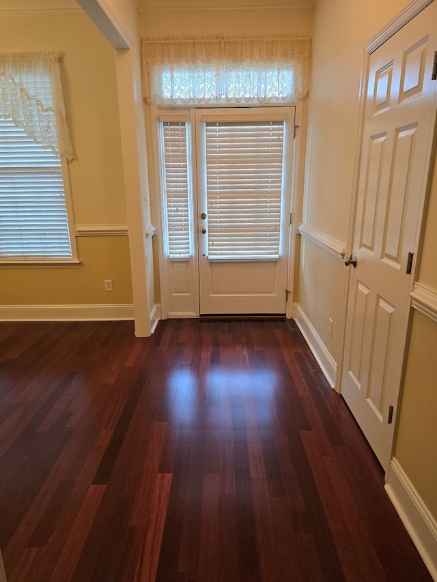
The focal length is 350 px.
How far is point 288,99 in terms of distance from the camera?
319 cm

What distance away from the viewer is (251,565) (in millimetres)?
1313

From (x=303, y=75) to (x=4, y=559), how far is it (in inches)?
148

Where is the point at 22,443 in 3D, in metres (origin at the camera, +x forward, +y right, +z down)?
(1.95, -1.09, 0.85)

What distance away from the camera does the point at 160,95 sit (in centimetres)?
316

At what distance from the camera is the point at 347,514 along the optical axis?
151cm

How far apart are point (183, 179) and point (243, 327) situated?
1.59m

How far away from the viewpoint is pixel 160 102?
318 cm

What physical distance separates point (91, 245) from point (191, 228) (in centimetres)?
103

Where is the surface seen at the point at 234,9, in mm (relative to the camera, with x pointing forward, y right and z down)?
(2986, 137, -2394)

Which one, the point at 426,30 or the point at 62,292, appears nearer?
the point at 426,30

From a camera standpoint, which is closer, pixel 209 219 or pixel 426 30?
pixel 426 30

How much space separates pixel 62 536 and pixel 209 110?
3.29 m

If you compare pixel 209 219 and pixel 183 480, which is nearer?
pixel 183 480

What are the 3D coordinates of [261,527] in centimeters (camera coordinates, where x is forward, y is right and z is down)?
(146, 18, 98)

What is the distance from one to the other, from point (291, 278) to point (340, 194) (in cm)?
137

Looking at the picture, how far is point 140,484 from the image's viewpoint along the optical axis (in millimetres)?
1673

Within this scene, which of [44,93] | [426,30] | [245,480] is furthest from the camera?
[44,93]

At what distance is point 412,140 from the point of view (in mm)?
1436

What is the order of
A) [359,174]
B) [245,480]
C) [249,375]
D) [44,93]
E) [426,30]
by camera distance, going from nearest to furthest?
[426,30] < [245,480] < [359,174] < [249,375] < [44,93]

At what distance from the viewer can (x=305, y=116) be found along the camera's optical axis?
3242 mm

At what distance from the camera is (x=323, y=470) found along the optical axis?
175 cm

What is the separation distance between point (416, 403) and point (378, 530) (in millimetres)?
547
